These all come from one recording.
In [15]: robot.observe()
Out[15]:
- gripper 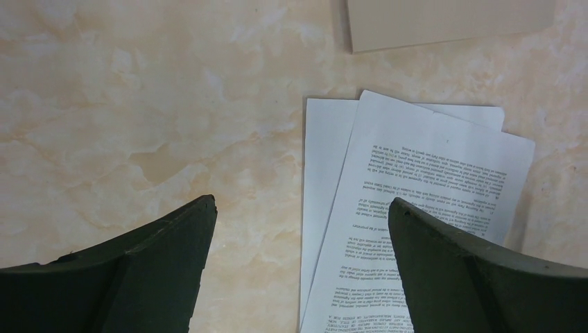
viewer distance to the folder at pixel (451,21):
10.9 in
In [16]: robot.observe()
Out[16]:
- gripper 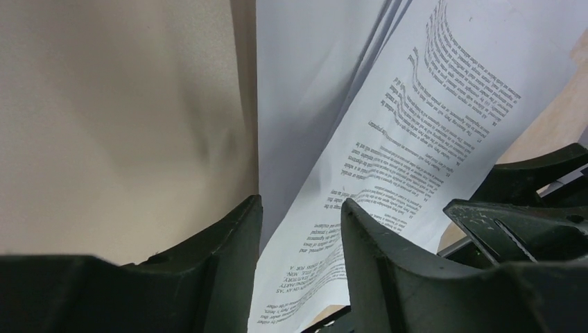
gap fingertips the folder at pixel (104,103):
3.8 in
